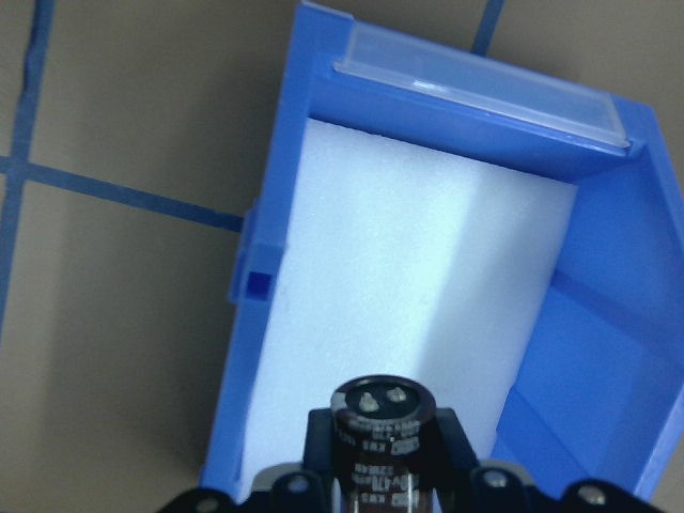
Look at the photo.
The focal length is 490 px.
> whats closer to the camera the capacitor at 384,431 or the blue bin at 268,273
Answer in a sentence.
Of the capacitor at 384,431 and the blue bin at 268,273, the lower depth value goes to the capacitor.
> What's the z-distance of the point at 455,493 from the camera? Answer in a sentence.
The point at 455,493 lies at roughly 110 mm from the camera.
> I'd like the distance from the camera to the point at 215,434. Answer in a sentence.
From where the picture was taken, the point at 215,434 is about 211 mm away.
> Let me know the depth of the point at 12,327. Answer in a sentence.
Measured from the camera, the point at 12,327 is 300 mm away.
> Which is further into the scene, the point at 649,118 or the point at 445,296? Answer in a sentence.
Comparing how far the point at 649,118 and the point at 445,296 are from the camera, the farther is the point at 445,296.
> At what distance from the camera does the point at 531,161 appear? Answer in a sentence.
Looking through the camera, the point at 531,161 is about 289 mm away.
